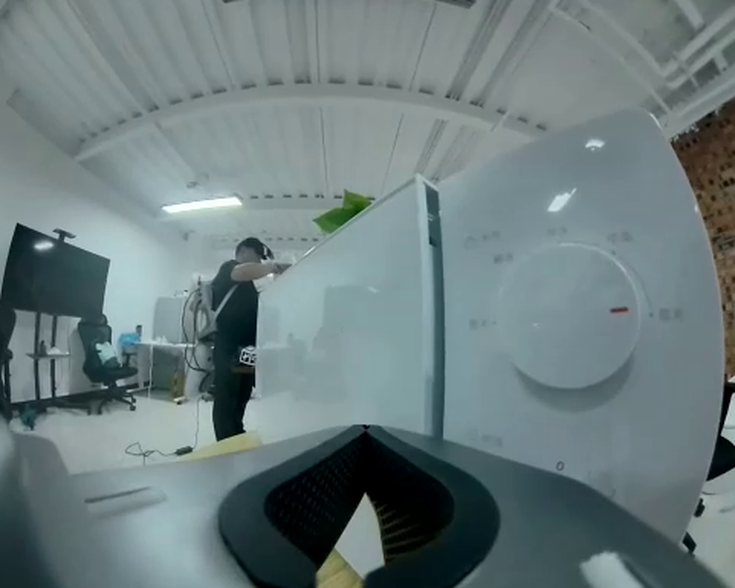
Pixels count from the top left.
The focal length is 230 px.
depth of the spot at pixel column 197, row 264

382.8 centimeters

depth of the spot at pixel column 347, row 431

9.5 centimeters

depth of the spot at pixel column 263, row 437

29.1 centimeters

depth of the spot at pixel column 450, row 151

228.8 centimeters

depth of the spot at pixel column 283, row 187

296.3 centimeters

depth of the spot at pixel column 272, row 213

346.4 centimeters

